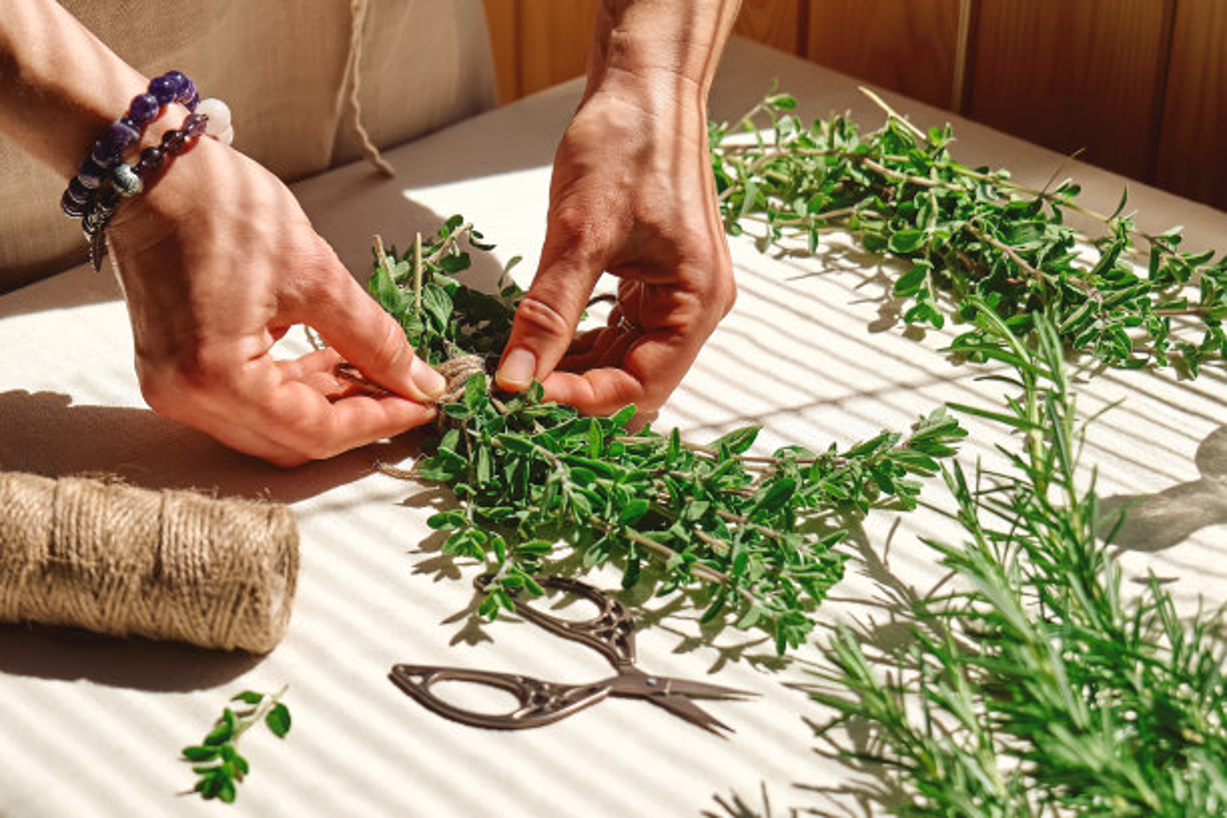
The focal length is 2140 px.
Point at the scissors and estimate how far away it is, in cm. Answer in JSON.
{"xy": [570, 694], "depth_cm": 67.9}
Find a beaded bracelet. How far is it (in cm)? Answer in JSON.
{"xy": [133, 177], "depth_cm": 71.3}
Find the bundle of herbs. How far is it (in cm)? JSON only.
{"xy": [626, 474], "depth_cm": 72.6}
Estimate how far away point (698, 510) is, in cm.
71.6
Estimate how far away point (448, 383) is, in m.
0.77
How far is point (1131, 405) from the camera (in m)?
0.82
